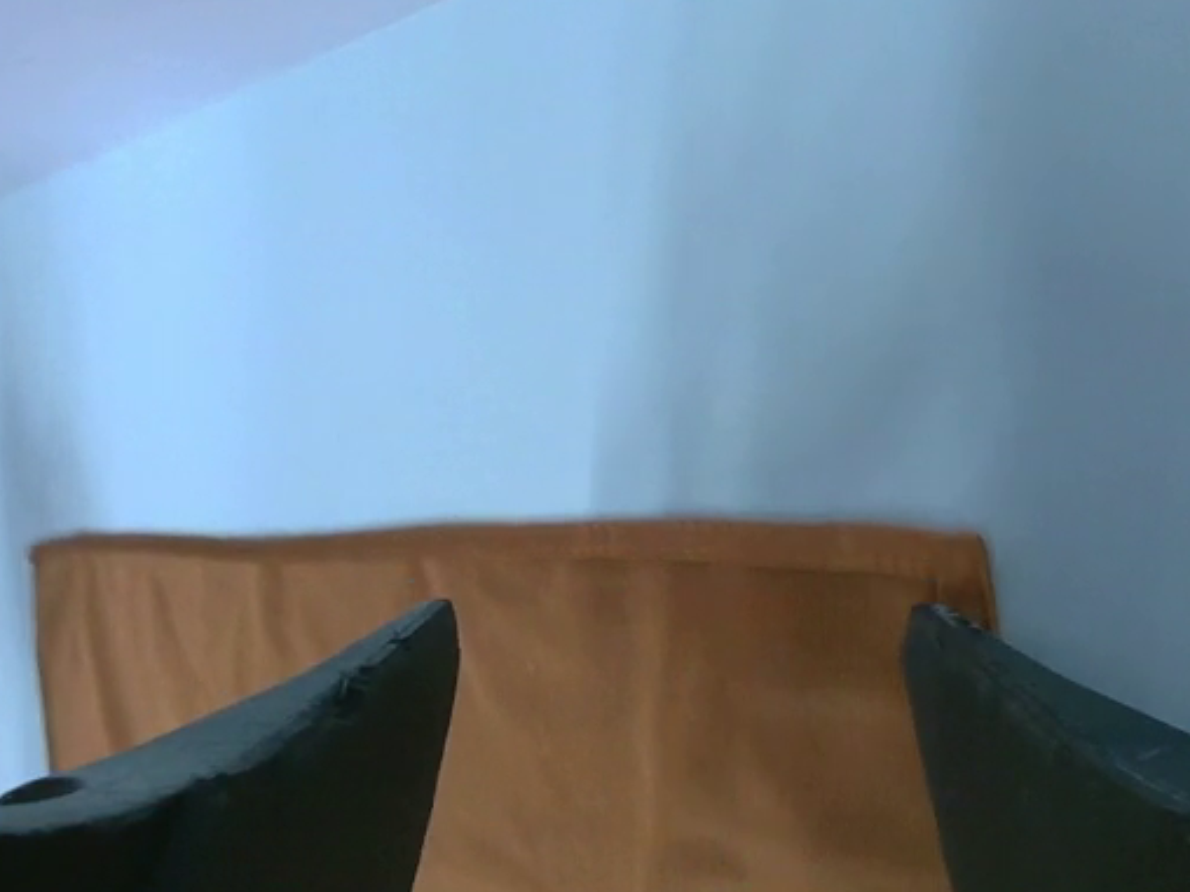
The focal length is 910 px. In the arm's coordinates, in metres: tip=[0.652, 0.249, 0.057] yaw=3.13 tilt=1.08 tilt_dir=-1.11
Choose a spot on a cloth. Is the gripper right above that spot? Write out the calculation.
Cloth: pixel (678, 745)
Where the gripper would land: (814, 591)
Gap right in the image ≈ -0.035 m
Gap up in the image ≈ -0.036 m
Image right, in the arm's axes = (cos(yaw), sin(yaw)) = (cos(3.13), sin(3.13)) = (-1.000, 0.012)
Image up, in the arm's axes = (-sin(yaw), cos(yaw)) = (-0.012, -1.000)
Move = gap right × image right + gap up × image up = -0.035 × (-1.000, 0.012) + (-0.036) × (-0.012, -1.000) = (0.035, 0.036) m
Target = tip + move = (0.652, 0.249) + (0.035, 0.036) = (0.687, 0.285) m
Length of the move = √(0.035² + 0.036²) = 0.050 m
Lined up (within 0.02 m)? 0.050 ≥ 0.02, so no
